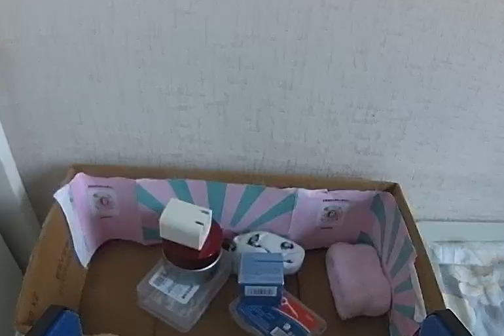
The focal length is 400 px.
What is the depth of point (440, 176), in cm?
41.9
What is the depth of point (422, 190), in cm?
43.2
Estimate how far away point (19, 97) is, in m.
0.326
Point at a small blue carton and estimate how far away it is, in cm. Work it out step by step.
Pixel: (260, 275)
Edge pixels: (259, 303), (261, 252)
Size in the image = √((261 − 259)² + (303 − 252)²) = 51 px
Physical size ≈ 4.6 cm
Depth = focal length × physical size ÷ size in the image = 400 × 4.6 ÷ 51 = 36.1 cm
